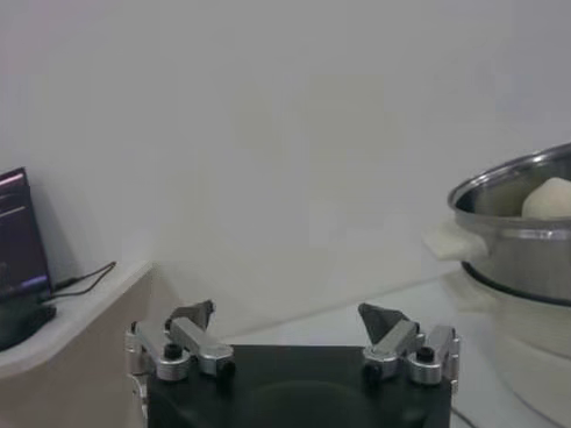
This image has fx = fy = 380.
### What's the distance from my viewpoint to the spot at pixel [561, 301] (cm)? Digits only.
31.4

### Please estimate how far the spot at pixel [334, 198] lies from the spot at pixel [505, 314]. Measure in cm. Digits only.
38.4

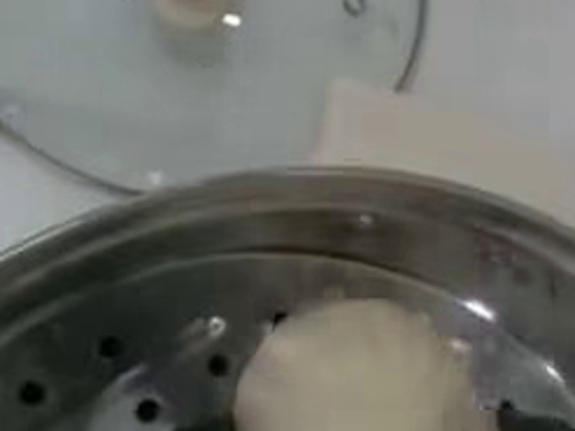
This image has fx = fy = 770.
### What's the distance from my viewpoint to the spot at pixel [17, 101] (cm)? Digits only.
39.3

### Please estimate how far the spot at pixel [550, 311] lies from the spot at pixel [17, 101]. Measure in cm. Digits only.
28.0

